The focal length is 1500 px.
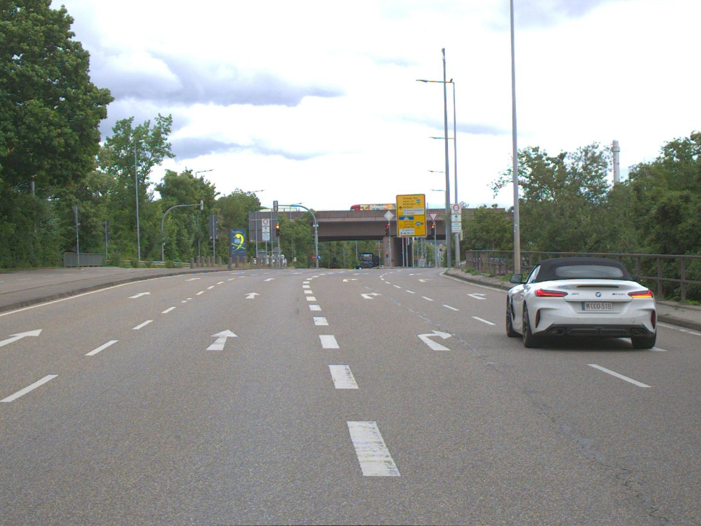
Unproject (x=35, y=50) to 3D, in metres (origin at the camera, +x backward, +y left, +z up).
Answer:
(-75.93, 15.98, 10.73)

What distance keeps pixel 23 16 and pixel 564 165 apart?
2933 centimetres

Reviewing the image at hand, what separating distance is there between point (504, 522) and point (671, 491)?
1.58 metres

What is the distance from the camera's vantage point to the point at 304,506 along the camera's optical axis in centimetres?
883

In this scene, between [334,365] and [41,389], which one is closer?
[41,389]

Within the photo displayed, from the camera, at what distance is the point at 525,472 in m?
10.2

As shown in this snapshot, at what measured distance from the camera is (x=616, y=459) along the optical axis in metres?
10.9

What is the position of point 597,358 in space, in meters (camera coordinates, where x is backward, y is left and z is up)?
(-20.47, -3.36, -1.29)

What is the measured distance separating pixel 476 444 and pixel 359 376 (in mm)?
5873

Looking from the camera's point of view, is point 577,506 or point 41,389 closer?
point 577,506

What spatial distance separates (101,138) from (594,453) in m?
70.7

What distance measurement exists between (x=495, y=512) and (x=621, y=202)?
159ft

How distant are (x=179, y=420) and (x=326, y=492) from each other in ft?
13.0

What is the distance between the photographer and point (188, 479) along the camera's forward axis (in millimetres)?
9822

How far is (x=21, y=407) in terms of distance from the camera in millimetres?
14090

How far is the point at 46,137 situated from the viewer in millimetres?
76579

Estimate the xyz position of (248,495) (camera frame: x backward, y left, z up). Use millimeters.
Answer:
(-9222, 627, -1415)

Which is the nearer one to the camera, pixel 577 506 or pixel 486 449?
pixel 577 506

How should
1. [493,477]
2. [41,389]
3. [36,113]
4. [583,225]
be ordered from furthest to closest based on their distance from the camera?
1. [36,113]
2. [583,225]
3. [41,389]
4. [493,477]

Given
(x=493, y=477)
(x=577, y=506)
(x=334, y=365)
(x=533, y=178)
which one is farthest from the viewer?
(x=533, y=178)

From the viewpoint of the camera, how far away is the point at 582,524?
27.4ft

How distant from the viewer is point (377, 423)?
42.5 ft

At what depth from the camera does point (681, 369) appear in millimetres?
18673
